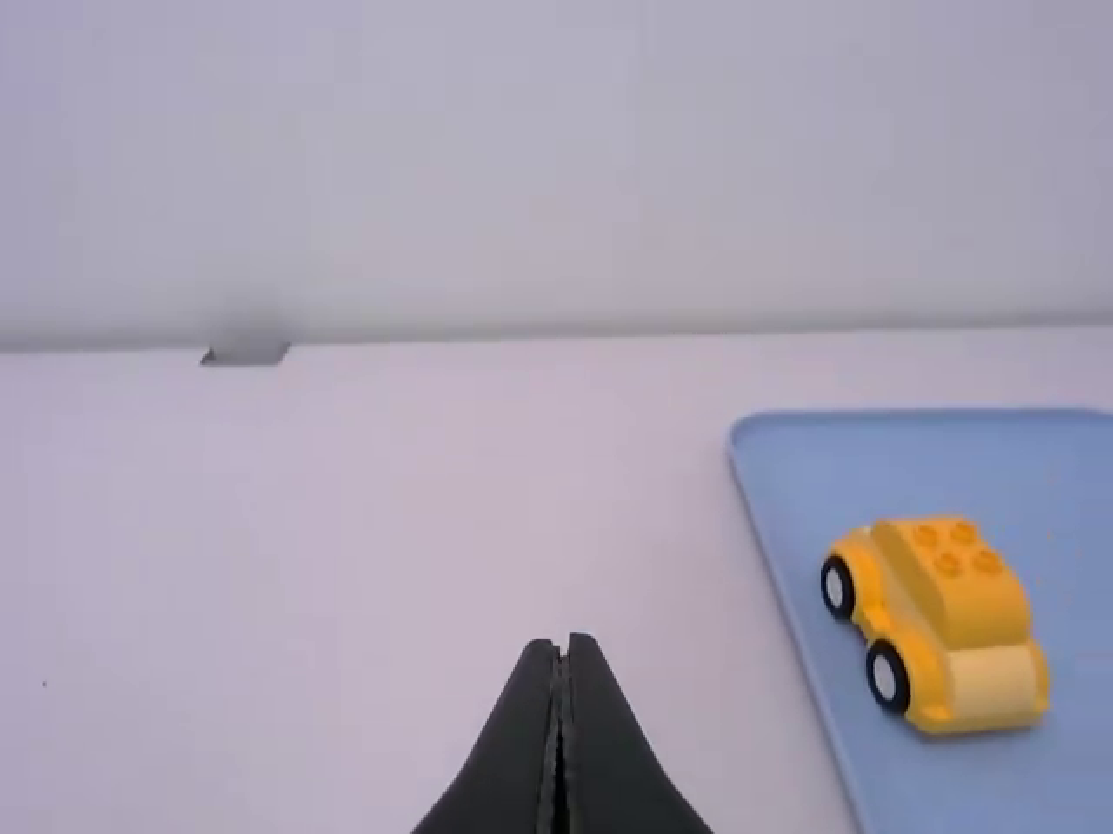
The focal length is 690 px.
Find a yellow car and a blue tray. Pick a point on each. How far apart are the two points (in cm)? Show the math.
Yellow car: pixel (957, 664), depth ≈ 25.4 cm
Blue tray: pixel (1026, 473), depth ≈ 40.9 cm
Offset in the image plane ≈ 14.7 cm
Depth offset = 40.9 − 25.4 = 15.5 cm
Distance = √(offset in the image plane² + depth offset²) = √(14.7² + 15.5²) = 21.4 cm
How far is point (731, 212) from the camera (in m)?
0.535
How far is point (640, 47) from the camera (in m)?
0.471
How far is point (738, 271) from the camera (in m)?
0.561
